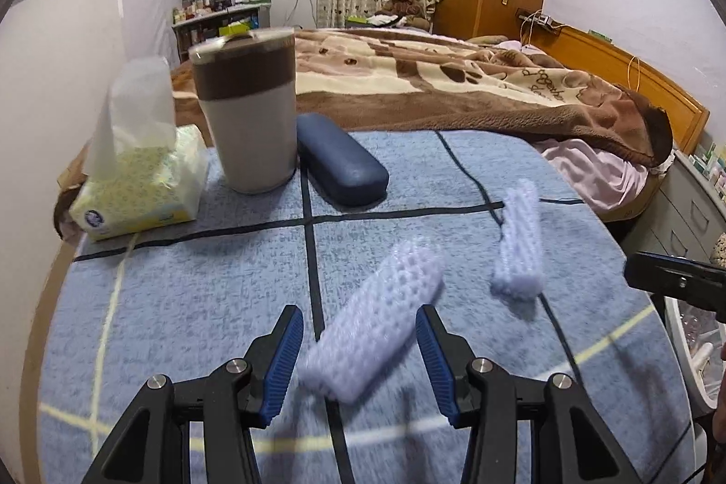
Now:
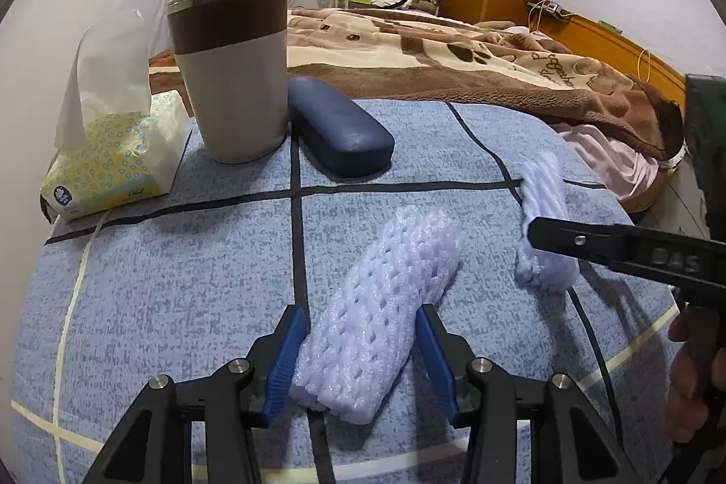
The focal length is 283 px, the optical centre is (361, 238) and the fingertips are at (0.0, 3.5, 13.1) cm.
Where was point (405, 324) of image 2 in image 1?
[399, 326]
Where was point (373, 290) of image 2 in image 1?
[375, 301]
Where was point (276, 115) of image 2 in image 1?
[287, 151]
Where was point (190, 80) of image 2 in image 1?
[213, 122]
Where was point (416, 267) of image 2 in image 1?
[408, 282]
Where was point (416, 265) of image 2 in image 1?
[408, 281]
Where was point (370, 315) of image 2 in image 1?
[372, 320]
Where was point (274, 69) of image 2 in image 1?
[285, 113]
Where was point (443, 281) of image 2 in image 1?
[431, 291]
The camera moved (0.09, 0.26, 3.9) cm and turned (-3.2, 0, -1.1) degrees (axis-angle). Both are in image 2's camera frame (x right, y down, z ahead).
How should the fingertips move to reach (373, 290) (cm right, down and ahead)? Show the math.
Same point in image 1: (375, 301)
Lens distortion: small
Without the rotation = (375, 301) rotated by (3.2, 0, 1.1) degrees = (374, 285)
Parallax in y = 285 - 290 = -5 px, too small to triangulate
Depth by eye: about 11.7 cm
Right of the camera = (x - centre x) * depth / focal length = (373 - 361) * 11.7 / 283 = 0.5 cm
Down from the camera = (y - centre y) * depth / focal length = (290 - 238) * 11.7 / 283 = 2.1 cm
Offset = (right, down, depth) - fingertips = (0.5, 2.1, 11.7) - (0.0, 3.5, 13.1) = (0.5, -1.4, -1.4) cm
Between the fingers? maybe
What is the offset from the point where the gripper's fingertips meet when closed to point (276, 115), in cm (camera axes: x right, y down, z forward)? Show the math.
Same point in image 1: (287, 151)
Lens distortion: too large to triangulate
Depth by eye: about 18.6 cm
Right of the camera: about -6.2 cm
Down from the camera: about -8.9 cm
Offset = (right, down, depth) - fingertips = (-6.2, -8.9, 18.6) - (0.0, 3.5, 13.1) = (-6.2, -12.4, 5.5) cm
Between the fingers? no
